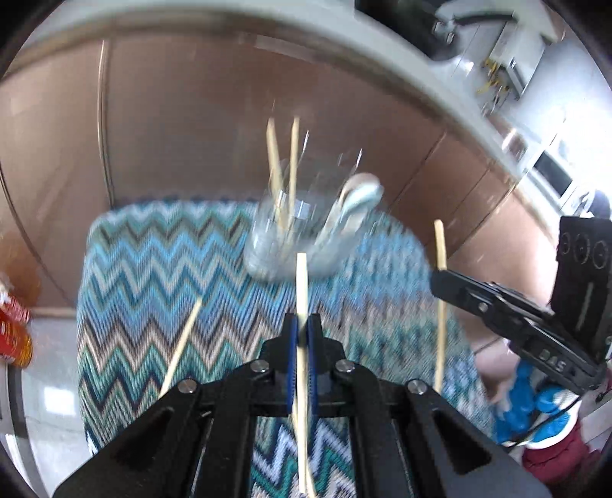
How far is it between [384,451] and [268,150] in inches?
14.26

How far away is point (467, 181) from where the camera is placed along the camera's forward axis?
1.711 ft

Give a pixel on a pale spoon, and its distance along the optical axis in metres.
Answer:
[359, 195], 0.265 metres

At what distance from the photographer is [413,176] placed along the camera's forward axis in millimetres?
461

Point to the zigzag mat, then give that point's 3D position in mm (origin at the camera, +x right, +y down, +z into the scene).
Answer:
[152,268], at (-185, 13, 247)

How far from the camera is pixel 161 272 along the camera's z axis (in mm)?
249

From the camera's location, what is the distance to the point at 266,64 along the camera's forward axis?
0.706ft

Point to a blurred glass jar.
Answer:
(283,249)

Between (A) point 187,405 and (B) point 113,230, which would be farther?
(B) point 113,230

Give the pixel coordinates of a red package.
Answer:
(12, 333)

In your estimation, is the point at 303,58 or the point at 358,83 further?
the point at 358,83

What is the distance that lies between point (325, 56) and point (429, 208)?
497mm

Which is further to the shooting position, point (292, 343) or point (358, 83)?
point (358, 83)

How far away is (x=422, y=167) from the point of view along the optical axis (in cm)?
44.2

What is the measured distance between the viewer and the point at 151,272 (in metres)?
0.243

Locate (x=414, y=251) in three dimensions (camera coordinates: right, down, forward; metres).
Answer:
(0.233, -0.013, 0.456)

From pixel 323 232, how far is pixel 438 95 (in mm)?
329

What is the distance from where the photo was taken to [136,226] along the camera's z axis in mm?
270

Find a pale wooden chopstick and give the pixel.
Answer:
[301, 279]

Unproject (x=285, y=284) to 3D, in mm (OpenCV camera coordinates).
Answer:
(-23, 34, 308)

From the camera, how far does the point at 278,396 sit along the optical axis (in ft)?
0.217

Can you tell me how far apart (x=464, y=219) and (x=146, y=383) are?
94.2cm
